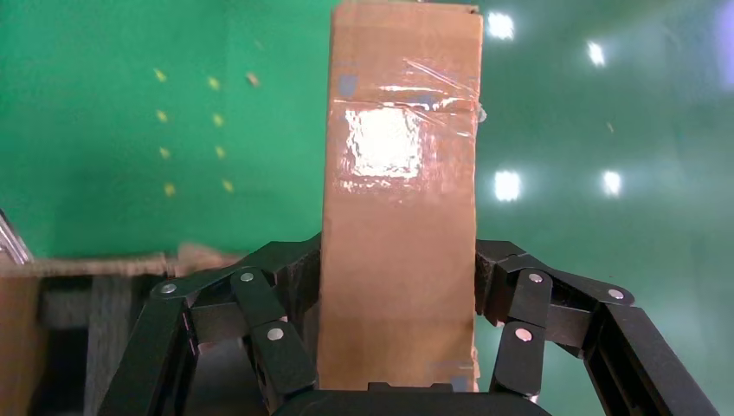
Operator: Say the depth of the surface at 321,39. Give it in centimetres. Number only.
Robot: 57.4
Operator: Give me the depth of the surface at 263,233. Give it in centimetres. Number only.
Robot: 51.7
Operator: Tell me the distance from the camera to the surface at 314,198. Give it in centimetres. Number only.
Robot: 54.6
